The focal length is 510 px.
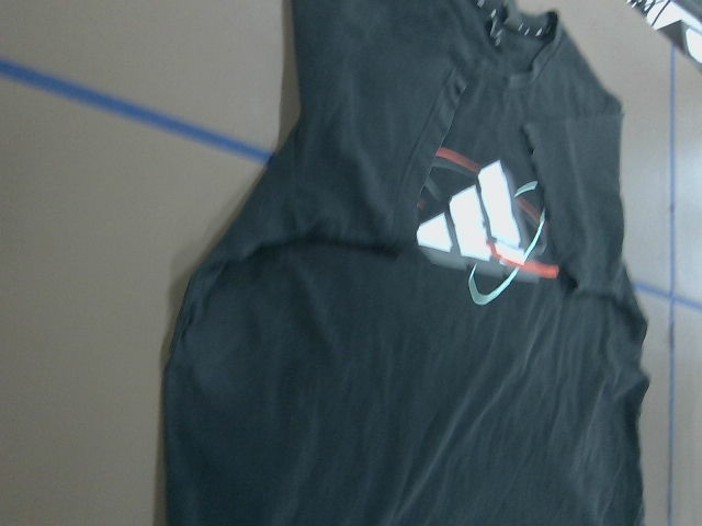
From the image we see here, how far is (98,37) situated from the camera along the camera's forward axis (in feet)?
0.975

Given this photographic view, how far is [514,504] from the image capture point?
46.0 cm

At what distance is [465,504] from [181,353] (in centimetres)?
27.3

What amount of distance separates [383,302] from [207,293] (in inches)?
5.53

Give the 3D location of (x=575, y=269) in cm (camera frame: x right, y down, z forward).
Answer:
(24.0, 0.3, 54.8)

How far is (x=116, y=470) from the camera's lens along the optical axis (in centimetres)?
28.6

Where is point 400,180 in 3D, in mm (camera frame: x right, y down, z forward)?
(40, -70, 417)

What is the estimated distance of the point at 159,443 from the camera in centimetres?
30.0

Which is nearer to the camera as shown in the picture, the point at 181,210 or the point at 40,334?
the point at 40,334

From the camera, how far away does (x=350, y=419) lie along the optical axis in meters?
0.372

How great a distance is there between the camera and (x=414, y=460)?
1.314 ft

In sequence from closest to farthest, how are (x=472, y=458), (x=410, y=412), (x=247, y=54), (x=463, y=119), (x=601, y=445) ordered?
(x=247, y=54) < (x=410, y=412) < (x=472, y=458) < (x=463, y=119) < (x=601, y=445)

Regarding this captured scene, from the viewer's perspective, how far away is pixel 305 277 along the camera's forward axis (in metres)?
0.360

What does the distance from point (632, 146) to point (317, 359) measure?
1.788ft

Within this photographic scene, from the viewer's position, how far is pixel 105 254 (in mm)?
290

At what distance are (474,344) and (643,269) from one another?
342 mm

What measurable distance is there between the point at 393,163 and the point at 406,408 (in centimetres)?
19.6

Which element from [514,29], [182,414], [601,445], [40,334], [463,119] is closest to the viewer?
[40,334]

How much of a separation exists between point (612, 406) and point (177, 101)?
551 millimetres

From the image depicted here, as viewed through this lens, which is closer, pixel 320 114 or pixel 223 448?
pixel 223 448

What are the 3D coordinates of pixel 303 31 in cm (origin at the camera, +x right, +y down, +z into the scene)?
(-3.6, -17.3, 37.6)

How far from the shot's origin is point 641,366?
0.616 meters

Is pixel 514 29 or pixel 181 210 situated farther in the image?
pixel 514 29
